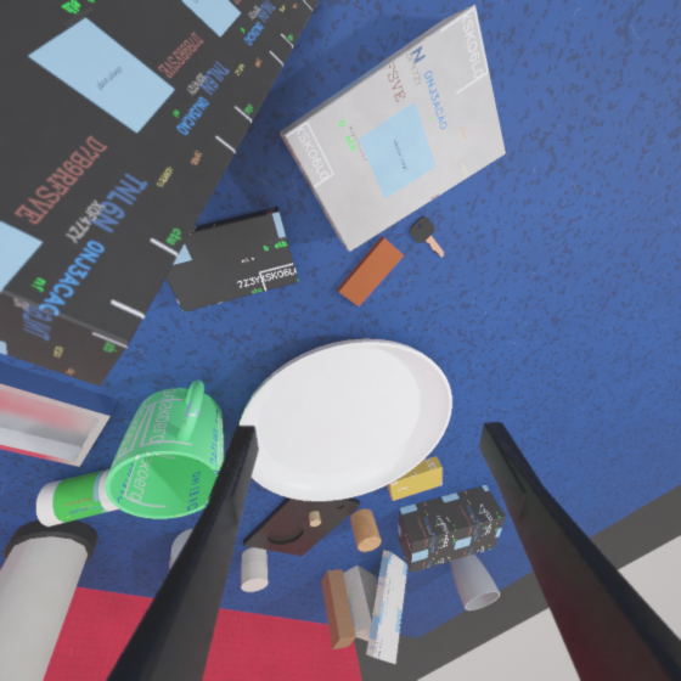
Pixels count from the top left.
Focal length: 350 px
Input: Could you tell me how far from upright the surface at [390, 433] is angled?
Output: 90 deg
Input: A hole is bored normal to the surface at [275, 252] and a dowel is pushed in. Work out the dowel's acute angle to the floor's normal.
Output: 0 deg
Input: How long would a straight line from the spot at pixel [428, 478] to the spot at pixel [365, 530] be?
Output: 12.7 centimetres
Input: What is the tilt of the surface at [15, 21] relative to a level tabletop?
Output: 57 deg
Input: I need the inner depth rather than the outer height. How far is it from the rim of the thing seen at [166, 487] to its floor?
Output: 7.9 centimetres
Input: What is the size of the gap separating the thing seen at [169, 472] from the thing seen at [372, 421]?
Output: 1.5 centimetres
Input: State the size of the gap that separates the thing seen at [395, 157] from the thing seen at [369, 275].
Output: 2.1 centimetres
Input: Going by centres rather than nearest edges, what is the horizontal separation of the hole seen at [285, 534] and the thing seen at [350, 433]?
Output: 24.4 centimetres
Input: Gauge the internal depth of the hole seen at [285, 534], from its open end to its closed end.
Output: 0.6 centimetres
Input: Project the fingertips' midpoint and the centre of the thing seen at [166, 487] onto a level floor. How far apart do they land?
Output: 22.9 centimetres
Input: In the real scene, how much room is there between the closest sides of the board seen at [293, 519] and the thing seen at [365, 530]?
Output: 1.4 centimetres
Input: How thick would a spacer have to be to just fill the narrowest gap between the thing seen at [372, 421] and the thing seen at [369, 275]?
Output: 3.3 centimetres
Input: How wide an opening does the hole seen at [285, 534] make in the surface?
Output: 5.5 centimetres
